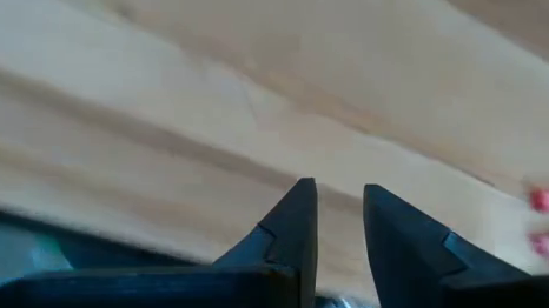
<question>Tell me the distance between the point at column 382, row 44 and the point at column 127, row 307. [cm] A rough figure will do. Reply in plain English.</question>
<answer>Somewhere around 10 centimetres.</answer>
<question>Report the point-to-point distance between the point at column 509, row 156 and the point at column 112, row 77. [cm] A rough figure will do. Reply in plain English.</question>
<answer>They're about 15 centimetres apart.</answer>
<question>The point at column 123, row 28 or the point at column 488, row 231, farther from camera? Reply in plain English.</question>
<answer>The point at column 488, row 231, I'd say.</answer>
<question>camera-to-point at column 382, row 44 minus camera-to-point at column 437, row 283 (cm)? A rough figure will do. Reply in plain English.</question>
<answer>5 centimetres behind.</answer>
